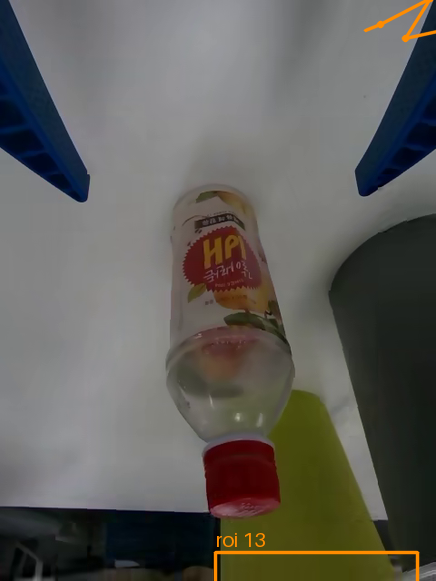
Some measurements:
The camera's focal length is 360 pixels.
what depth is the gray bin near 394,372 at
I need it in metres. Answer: 0.235 m
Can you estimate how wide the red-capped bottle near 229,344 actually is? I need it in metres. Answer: 0.063 m
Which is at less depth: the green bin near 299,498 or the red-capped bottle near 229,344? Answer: the red-capped bottle
